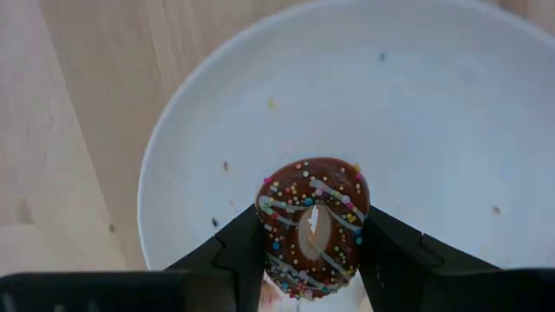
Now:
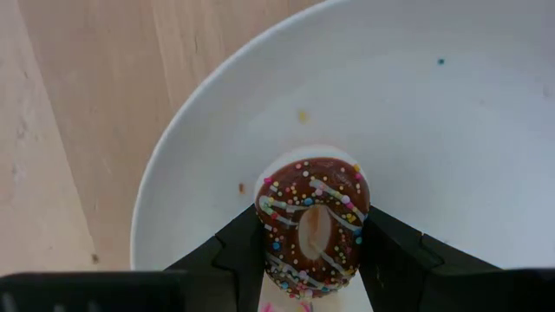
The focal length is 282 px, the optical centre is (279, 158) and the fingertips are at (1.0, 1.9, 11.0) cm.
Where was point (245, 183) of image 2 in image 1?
[229, 161]
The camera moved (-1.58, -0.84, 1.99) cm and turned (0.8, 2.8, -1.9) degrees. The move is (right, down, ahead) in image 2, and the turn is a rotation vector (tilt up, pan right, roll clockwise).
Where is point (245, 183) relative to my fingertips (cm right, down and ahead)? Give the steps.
In image 1: (229, 161)
Lens distortion: small
With the camera's turn undone = (229, 161) rotated by (-0.8, -2.8, 1.9) degrees = (215, 163)
Parallax in x = 215 − 245 = -30 px
Pixels from centre = 215 − 279 = -64 px
Depth = (focal length × move right − pixels from centre × move ahead) / parallax = (282 × (-1.58) − (-64) × 1.99) / (-30) = (-445.56 − (-127.36)) / (-30) = -318.2 / (-30) = 10.6 cm
Right of the camera = (x − centre x) × depth / focal length = (245 − 279) × 10.6 / 282 = -1.3 cm
Down from the camera = (y − centre y) × depth / focal length = (183 − 158) × 10.6 / 282 = 0.9 cm
Offset = (right, down, depth) − fingertips = (-1.3, 0.9, 10.6) − (1.0, 1.9, 11.0) = (-2.3, -1.0, -0.4) cm
Would closing now pinch that exact spot? maybe
